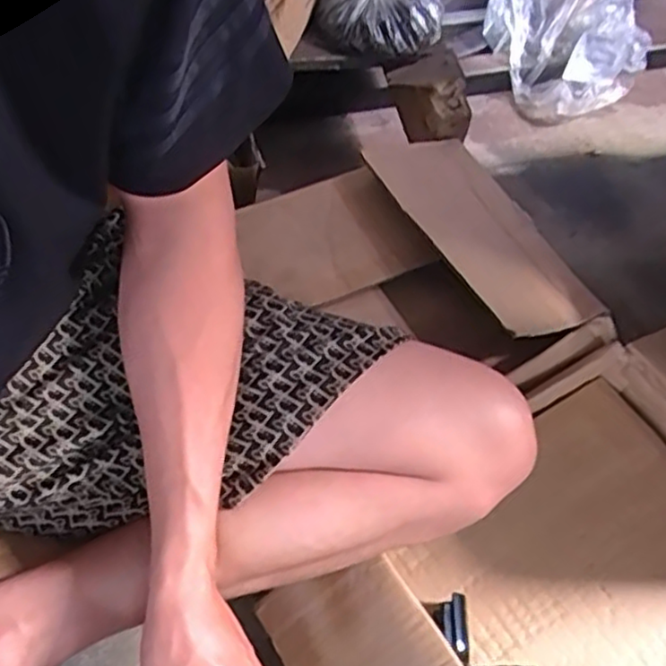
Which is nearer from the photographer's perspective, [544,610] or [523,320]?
[544,610]

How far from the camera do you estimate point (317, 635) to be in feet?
1.795

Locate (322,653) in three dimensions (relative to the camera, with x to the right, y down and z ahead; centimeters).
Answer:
(-0.9, 25.6, 54.4)

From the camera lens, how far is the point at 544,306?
2.201ft

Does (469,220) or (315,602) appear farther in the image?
(469,220)

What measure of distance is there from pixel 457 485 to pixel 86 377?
26.5 cm

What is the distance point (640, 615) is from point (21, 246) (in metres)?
0.557

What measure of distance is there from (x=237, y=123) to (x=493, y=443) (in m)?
0.269

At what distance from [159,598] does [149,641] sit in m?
0.026

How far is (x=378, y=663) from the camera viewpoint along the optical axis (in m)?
0.522

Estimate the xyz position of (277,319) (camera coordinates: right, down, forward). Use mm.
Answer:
(-41, -9, 502)

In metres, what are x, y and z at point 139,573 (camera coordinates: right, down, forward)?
(-0.134, 0.166, 0.461)

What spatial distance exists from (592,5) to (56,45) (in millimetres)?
927

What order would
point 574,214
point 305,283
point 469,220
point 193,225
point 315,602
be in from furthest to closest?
point 574,214, point 469,220, point 305,283, point 315,602, point 193,225

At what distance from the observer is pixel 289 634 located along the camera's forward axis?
1.826ft

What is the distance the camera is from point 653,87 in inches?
44.04

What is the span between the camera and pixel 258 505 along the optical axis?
0.460m

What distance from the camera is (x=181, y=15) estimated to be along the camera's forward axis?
299 mm

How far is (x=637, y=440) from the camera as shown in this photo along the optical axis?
0.682m

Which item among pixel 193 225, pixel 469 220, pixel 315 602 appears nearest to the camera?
pixel 193 225

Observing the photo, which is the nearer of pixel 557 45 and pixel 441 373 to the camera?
pixel 441 373

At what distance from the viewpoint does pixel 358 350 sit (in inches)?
19.43

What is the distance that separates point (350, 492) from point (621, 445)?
0.335 m
